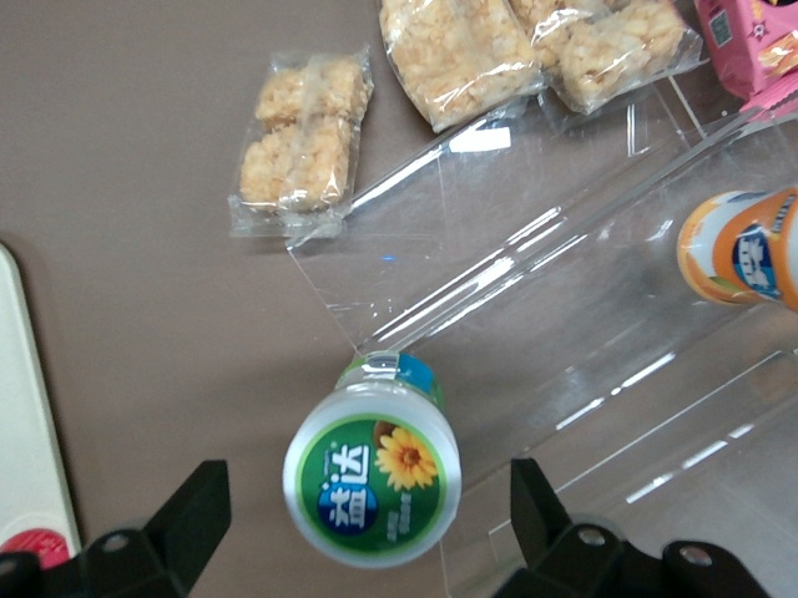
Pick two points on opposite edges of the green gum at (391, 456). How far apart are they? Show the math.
True span ~ 5.5 cm
Edges: (283, 493), (454, 436)
Span in pixels = sqrt((454 - 283)**2 + (493 - 436)**2) = 180 px
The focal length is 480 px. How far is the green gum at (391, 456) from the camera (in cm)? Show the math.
Depth = focal length * true span / span in pixels = 480 * 5.5 / 180 = 14.7 cm
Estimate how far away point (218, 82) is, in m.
0.30
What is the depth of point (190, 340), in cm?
31.7
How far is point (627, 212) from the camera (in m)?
0.31
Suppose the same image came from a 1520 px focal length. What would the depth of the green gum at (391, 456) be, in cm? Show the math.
Depth = focal length * true span / span in pixels = 1520 * 5.5 / 180 = 46.4 cm
